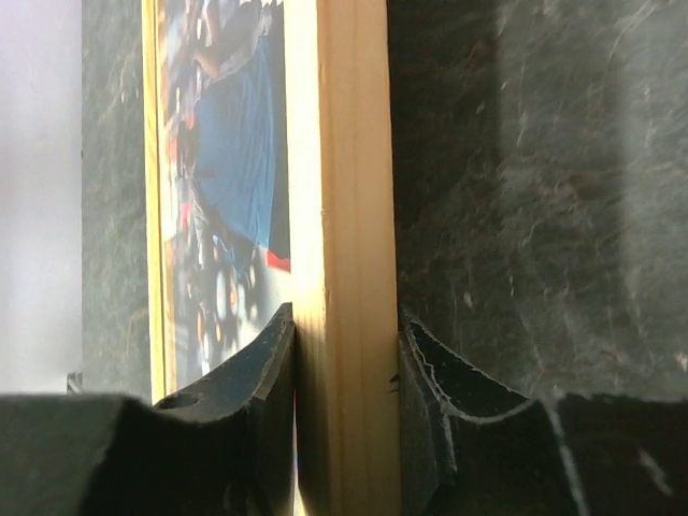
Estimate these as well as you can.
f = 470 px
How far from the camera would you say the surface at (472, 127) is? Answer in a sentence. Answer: The camera is separated from the surface at (472, 127) by 18.0 cm.
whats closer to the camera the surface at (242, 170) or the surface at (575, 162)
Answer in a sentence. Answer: Out of the surface at (242, 170) and the surface at (575, 162), closest to the camera is the surface at (575, 162).
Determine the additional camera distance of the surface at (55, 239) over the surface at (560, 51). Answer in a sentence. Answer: From the viewpoint, the surface at (55, 239) is farther than the surface at (560, 51) by approximately 55.7 cm.
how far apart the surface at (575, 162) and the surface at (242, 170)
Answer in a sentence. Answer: Between the surface at (575, 162) and the surface at (242, 170), the distance is 15.0 cm.
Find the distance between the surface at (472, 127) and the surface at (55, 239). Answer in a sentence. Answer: Going straight from the surface at (472, 127) to the surface at (55, 239) covers 72.1 cm.
